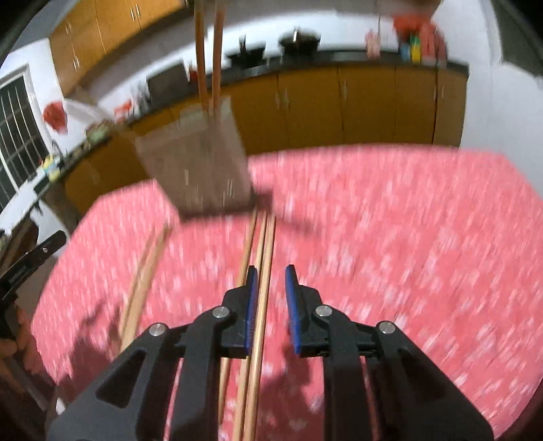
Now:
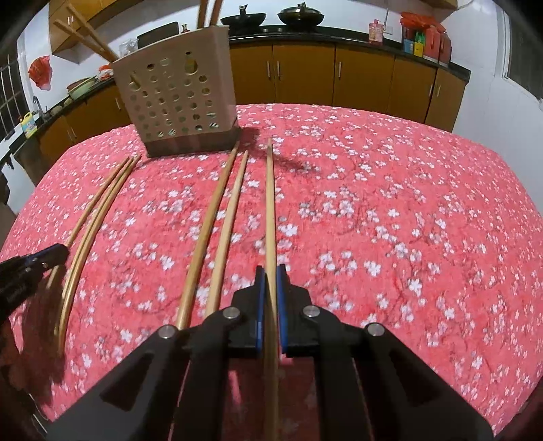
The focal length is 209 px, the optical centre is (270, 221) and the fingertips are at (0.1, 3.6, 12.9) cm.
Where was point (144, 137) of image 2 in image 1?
[174, 202]
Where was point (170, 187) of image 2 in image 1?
[205, 253]
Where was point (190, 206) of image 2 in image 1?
[224, 270]
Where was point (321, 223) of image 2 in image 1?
[326, 276]
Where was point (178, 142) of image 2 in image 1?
[204, 207]
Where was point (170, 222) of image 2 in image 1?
[210, 284]
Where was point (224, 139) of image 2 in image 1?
[244, 203]
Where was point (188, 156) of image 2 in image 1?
[215, 220]
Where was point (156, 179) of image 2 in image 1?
[192, 245]
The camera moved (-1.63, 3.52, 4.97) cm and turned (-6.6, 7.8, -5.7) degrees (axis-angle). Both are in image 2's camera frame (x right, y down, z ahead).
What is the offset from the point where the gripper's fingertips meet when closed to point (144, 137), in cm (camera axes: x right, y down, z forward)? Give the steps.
In image 1: (174, 202)
Lens distortion: too large to triangulate
Depth by eye ~ 21.9 cm
Right of the camera ~ -16.4 cm
Down from the camera ~ -10.8 cm
From the fingertips = (right, down, depth) - fingertips = (-16.4, -10.8, 21.9) - (0.1, 3.6, 12.9) = (-16.5, -14.4, 9.0) cm
Would closing now pinch that exact spot? no
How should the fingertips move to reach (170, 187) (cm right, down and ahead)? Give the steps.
In image 1: (205, 253)
Lens distortion: too large to triangulate
Depth by eye ~ 19.5 cm
Right of the camera ~ -10.2 cm
Down from the camera ~ -3.5 cm
From the fingertips = (right, down, depth) - fingertips = (-10.2, -3.5, 19.5) - (0.1, 3.6, 12.9) = (-10.3, -7.1, 6.6) cm
Would closing now pinch that exact spot? no
